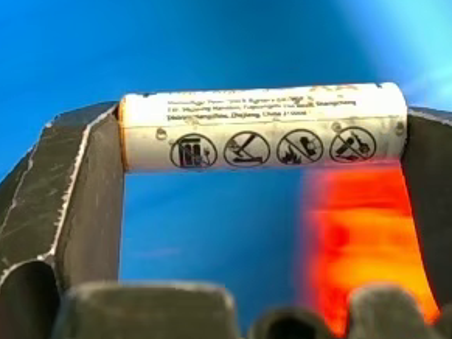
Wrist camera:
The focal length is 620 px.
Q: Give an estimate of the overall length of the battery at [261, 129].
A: ~1.8 inches
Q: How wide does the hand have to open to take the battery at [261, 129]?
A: ~0.5 inches
